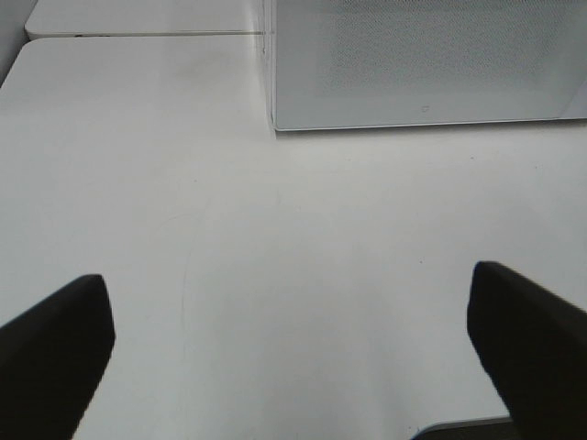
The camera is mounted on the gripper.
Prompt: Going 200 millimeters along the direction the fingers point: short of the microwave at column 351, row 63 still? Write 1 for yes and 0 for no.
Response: 1

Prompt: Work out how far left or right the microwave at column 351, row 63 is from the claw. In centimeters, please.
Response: 6.9 to the right

